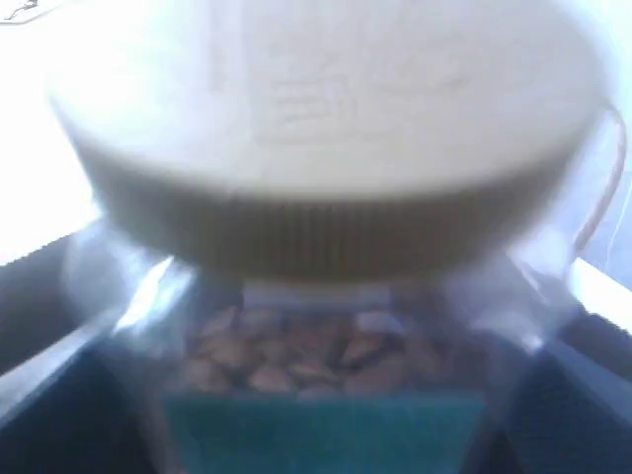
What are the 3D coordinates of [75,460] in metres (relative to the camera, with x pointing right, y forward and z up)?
(-0.045, 0.091, -0.046)

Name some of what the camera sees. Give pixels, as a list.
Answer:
- teal label (326, 430)

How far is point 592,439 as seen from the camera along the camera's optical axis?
8.1cm

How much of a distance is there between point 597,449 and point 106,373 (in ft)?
0.30

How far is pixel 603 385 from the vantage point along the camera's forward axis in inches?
3.30

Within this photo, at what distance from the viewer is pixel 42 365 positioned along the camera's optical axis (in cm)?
8.7

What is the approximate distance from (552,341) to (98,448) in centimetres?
9.4

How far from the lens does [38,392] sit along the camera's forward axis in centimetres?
7.9

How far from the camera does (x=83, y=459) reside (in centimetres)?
9.4

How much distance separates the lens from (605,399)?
3.14 inches

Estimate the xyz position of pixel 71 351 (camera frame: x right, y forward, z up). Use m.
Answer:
(-0.046, 0.092, -0.025)

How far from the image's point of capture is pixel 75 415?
9.1 cm

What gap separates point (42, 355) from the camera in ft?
0.30

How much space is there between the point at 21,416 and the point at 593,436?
90mm
